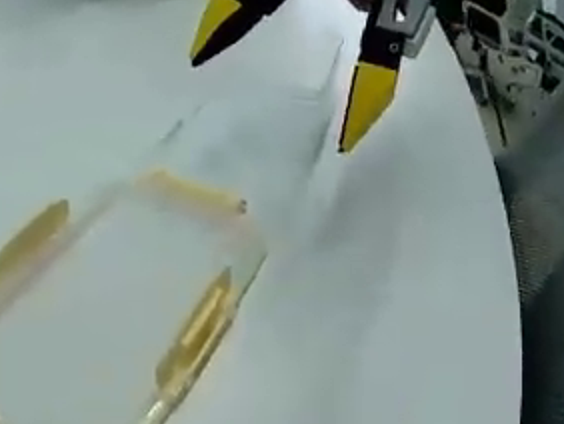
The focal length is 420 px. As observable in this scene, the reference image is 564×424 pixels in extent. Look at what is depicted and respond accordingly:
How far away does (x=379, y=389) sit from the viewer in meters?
0.190

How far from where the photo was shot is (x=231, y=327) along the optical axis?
0.661 ft

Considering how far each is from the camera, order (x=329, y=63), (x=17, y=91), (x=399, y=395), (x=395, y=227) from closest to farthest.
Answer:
1. (x=399, y=395)
2. (x=395, y=227)
3. (x=17, y=91)
4. (x=329, y=63)

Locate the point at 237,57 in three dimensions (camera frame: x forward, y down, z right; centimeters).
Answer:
(46.4, -17.6, -4.3)

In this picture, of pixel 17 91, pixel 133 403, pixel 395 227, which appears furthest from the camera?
pixel 17 91

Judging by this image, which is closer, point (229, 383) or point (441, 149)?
point (229, 383)

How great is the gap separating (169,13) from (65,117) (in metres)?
0.349

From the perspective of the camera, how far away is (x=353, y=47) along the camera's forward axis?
1.840ft

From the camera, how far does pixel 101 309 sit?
193mm

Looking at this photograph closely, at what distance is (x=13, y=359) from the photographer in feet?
0.525

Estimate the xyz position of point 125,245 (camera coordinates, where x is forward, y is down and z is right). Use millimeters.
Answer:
(227, 19, -88)

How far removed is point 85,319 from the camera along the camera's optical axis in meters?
0.186

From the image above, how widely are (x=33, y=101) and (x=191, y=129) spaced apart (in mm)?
165

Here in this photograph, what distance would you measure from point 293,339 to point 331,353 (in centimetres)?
2.1

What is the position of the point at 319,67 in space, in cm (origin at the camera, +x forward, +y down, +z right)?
(47.4, -16.5, 5.1)

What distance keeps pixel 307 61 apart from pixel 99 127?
0.882 ft

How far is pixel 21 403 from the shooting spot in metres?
0.146

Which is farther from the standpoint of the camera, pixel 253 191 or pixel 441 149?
pixel 441 149

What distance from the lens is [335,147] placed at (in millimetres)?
342

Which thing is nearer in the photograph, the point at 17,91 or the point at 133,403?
the point at 133,403

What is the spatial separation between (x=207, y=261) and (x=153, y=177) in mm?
83

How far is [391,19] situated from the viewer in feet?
0.699

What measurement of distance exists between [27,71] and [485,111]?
2.699 metres
